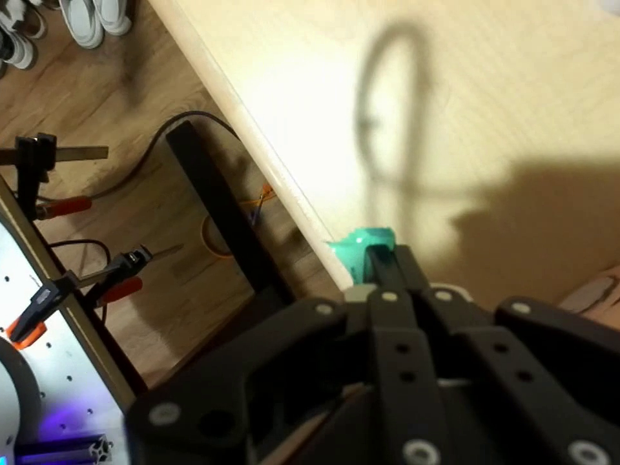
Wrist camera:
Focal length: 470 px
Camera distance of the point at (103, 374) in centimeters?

approximately 48.1 centimetres

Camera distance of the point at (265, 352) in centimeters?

approximately 10.3 centimetres

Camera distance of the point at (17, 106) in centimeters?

approximately 135.4 centimetres

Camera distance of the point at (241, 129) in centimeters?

approximately 43.6 centimetres

